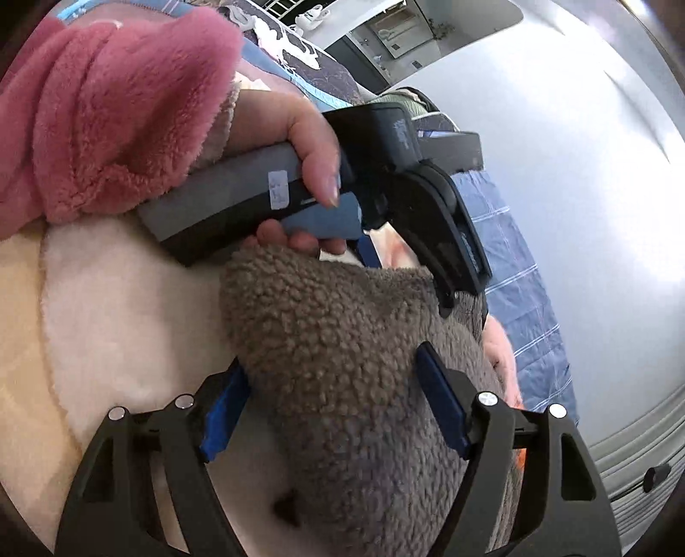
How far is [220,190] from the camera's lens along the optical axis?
0.356 ft

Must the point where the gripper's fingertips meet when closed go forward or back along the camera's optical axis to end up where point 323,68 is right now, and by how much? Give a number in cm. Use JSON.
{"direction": "forward", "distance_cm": 47.9}

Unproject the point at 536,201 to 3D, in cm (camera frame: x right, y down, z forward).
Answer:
(102.3, -41.1, 104.7)

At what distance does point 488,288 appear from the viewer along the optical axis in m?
0.994

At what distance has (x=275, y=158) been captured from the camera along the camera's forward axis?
11.7 centimetres

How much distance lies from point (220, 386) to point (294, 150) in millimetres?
111

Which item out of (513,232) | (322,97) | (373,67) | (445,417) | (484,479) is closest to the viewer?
(484,479)

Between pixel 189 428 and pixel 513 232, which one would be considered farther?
pixel 513 232

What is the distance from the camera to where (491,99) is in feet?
3.772

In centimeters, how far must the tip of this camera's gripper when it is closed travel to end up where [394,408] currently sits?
4.8

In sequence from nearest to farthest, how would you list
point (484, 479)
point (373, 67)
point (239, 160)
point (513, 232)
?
1. point (484, 479)
2. point (239, 160)
3. point (513, 232)
4. point (373, 67)

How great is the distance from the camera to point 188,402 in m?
0.068

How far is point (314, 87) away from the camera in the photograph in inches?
20.64

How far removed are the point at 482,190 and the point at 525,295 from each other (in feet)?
1.747

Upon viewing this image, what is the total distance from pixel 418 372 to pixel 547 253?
4.508 ft

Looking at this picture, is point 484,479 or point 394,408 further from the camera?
point 394,408

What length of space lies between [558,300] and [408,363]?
1375mm

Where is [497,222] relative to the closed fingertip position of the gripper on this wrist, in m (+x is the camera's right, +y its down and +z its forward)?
(0.725, -0.305, 0.914)

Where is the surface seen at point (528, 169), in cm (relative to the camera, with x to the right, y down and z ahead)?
(101.7, -60.1, 106.5)

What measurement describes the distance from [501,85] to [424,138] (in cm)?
179.3

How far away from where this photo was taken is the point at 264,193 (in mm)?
118

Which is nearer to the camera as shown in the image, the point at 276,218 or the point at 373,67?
the point at 276,218

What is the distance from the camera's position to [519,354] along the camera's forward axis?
3.024 feet

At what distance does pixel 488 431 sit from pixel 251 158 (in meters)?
0.143

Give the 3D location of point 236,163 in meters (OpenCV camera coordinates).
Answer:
(-0.049, -0.056, 0.110)

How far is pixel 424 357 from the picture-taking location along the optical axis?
3.86 inches

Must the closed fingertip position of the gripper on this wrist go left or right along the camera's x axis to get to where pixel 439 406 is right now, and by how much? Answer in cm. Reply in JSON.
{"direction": "right", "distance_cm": 3.4}
